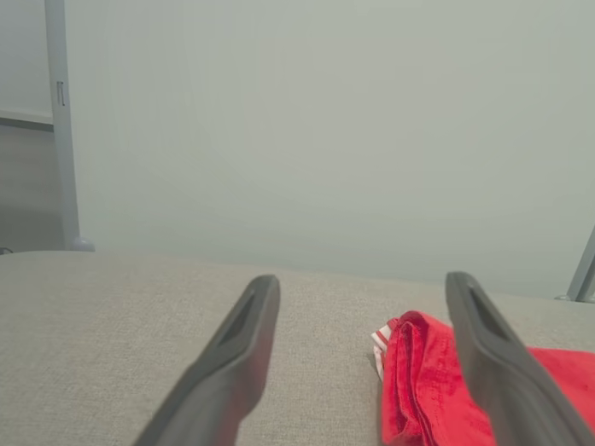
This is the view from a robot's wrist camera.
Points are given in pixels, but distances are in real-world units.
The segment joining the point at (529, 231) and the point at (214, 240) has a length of 23.5 inches.
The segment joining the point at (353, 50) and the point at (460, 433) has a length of 23.6 inches.
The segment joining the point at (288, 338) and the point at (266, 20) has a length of 20.2 inches.
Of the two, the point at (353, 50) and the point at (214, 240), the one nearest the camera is the point at (353, 50).
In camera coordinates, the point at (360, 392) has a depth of 11.4 inches.
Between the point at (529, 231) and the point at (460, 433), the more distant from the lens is the point at (529, 231).
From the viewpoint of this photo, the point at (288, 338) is 13.7 inches away.
